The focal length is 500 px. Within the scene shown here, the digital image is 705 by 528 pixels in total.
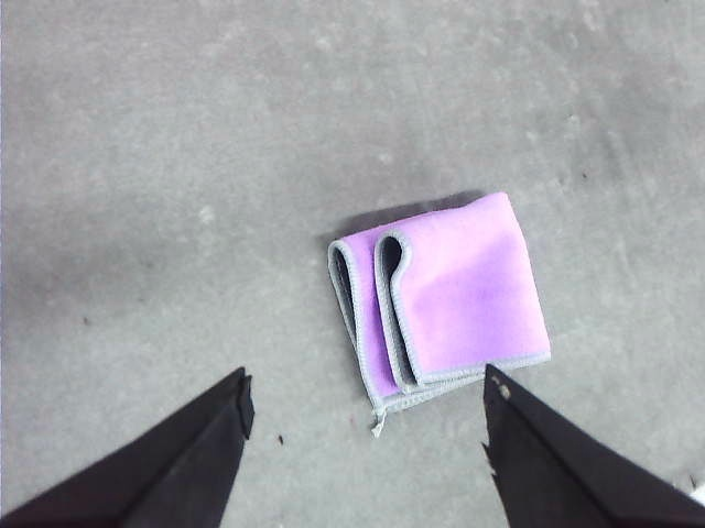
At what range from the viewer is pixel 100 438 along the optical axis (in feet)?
0.86

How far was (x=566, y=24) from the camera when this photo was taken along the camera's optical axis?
435mm

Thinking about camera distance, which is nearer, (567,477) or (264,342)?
(567,477)

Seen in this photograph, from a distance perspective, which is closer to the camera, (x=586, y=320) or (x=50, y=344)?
(x=50, y=344)

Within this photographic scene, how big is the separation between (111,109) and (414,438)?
0.891ft

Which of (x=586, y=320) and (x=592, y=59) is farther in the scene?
(x=592, y=59)

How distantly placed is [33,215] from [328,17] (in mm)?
230

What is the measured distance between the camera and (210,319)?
0.956ft

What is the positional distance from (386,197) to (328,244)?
55mm

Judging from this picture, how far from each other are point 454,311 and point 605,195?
0.18 metres

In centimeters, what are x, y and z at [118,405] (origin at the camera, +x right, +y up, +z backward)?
(-13.2, -7.6, -26.7)

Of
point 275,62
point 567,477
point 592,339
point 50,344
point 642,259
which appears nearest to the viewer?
point 567,477

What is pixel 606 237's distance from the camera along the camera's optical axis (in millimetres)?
404

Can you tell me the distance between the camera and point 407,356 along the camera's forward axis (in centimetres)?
31.3

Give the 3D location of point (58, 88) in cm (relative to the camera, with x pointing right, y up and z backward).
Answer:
(-17.6, 10.0, -28.7)

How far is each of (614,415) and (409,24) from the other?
33.1cm

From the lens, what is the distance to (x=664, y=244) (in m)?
0.43

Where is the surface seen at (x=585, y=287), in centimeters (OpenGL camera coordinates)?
(16.8, -1.9, -38.7)

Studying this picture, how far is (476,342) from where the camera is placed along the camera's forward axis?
0.33 meters

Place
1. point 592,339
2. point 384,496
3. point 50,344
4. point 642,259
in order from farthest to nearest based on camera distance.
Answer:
point 642,259
point 592,339
point 384,496
point 50,344

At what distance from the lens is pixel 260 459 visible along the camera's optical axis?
28.6 centimetres

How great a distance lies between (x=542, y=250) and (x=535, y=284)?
0.091 ft

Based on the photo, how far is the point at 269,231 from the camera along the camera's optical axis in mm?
313
